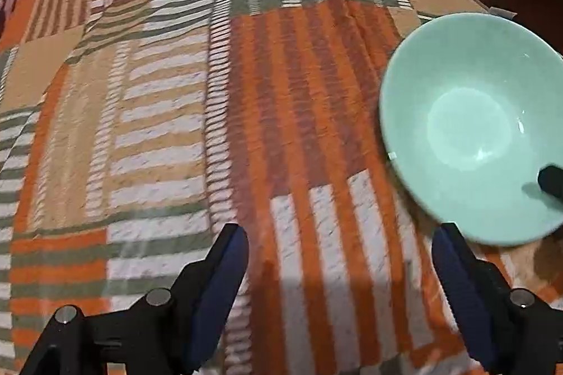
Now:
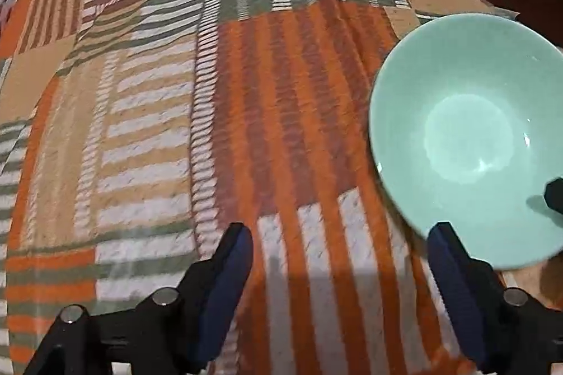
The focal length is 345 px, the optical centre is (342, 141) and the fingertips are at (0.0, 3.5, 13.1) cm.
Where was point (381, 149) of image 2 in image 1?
[390, 135]
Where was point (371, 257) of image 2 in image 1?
[380, 234]
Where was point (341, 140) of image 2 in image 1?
[350, 127]
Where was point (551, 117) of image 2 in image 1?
[551, 115]
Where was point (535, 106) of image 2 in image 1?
[535, 103]
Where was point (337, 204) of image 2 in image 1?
[348, 185]
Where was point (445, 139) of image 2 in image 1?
[447, 129]
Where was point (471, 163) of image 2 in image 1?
[471, 151]
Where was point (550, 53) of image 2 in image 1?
[545, 52]
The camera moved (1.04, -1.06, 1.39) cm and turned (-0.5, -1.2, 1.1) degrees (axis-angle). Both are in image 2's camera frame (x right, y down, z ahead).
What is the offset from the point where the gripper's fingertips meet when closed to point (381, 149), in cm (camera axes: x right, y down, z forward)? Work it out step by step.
Match in image 1: (390, 135)
Lens distortion: small
Corrected for the turn = (390, 135) rotated by (0.5, 1.2, -1.1) degrees = (397, 131)
Parallax in y = 131 − 149 = -18 px
Pixels from centre = 131 − 141 = -10 px
Depth = (focal length × move down − pixels from centre × move ahead) / parallax = (345 × (-1.06) − (-10) × 1.39) / (-18) = (-365.7 − (-13.9)) / (-18) = -351.8 / (-18) = 19.5 cm
Right of the camera = (x − centre x) × depth / focal length = (381 − 342) × 19.5 / 345 = 2.2 cm
Down from the camera = (y − centre y) × depth / focal length = (149 − 141) × 19.5 / 345 = 0.5 cm
From the fingertips = (right, down, depth) − fingertips = (2.2, 0.5, 19.5) − (0.0, 3.5, 13.1) = (2.2, -3.0, 6.4) cm
Between the fingers? no
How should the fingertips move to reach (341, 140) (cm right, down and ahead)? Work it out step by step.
Match in image 1: (350, 127)
Lens distortion: small
Corrected for the turn = (350, 127) rotated by (0.5, 1.2, -1.1) degrees = (357, 124)
Parallax in x = 357 − 341 = 16 px
Pixels from centre = 357 − 342 = 15 px
Depth = (focal length × move right − pixels from centre × move ahead) / parallax = (345 × 1.04 − 15 × 1.39) / 16 = (358.8 − 20.85) / 16 = 337.95 / 16 = 21.1 cm
Right of the camera = (x − centre x) × depth / focal length = (341 − 342) × 21.1 / 345 = -0.1 cm
Down from the camera = (y − centre y) × depth / focal length = (140 − 141) × 21.1 / 345 = -0.1 cm
From the fingertips = (right, down, depth) − fingertips = (-0.1, -0.1, 21.1) − (0.0, 3.5, 13.1) = (-0.1, -3.6, 8.0) cm
Between the fingers? no
